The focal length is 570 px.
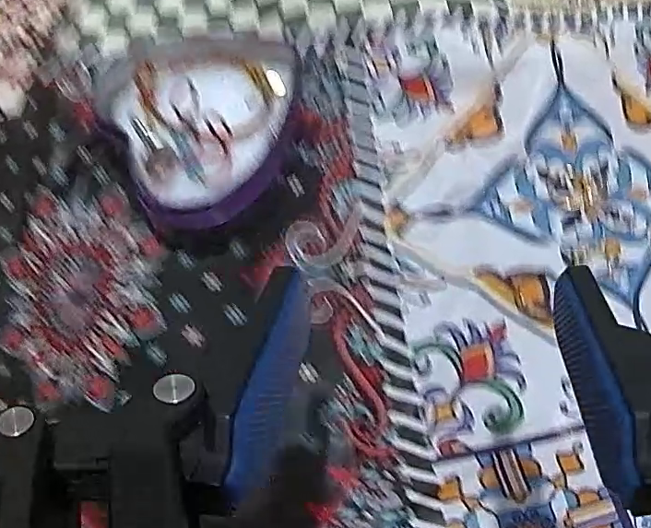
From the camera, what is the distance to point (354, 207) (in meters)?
0.240

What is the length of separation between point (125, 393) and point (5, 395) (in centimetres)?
8.0

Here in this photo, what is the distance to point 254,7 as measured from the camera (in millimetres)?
286

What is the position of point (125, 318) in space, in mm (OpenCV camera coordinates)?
(-81, 25, 219)

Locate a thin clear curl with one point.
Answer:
(331, 254)

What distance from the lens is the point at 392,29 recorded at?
0.265 meters

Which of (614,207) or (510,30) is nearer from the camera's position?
(614,207)

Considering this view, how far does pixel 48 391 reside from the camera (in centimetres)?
22.7

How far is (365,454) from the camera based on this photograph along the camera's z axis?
18.5 centimetres

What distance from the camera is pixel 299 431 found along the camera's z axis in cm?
18.9

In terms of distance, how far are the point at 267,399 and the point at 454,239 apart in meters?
0.155

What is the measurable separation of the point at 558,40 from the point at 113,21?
241 mm

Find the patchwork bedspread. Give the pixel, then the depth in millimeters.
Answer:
[571,134], 249 millimeters

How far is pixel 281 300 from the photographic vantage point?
0.364ft

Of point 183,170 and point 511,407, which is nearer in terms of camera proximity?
point 511,407

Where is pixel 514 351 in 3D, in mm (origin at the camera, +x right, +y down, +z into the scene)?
(69, 35, 205)

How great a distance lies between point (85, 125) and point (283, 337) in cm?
20.2

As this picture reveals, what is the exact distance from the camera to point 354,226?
0.773 feet

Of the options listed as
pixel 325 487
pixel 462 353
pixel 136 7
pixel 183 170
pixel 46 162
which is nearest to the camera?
pixel 325 487
